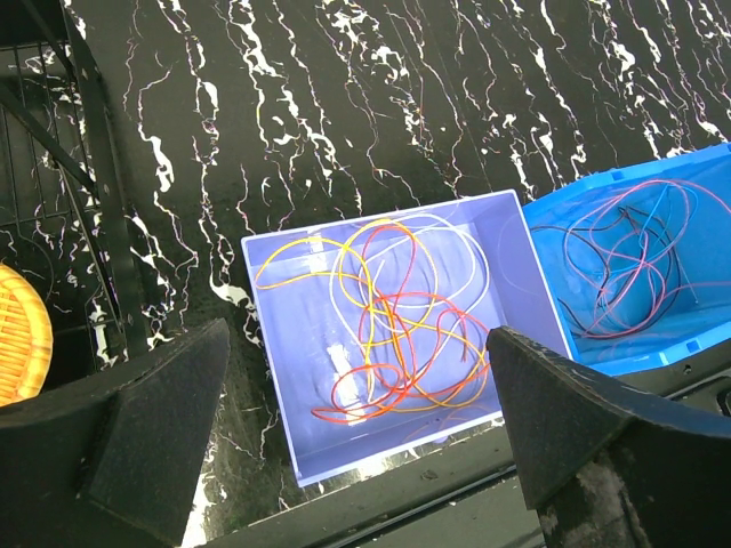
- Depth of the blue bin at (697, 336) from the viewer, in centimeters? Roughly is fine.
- approximately 33 centimeters
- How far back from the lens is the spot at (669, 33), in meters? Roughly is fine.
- approximately 0.58 meters
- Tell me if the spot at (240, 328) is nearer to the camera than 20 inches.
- yes
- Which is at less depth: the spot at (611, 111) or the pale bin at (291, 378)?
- the pale bin at (291, 378)
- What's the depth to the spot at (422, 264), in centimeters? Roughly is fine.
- approximately 41 centimeters
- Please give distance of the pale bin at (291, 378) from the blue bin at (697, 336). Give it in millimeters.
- approximately 311 millimeters
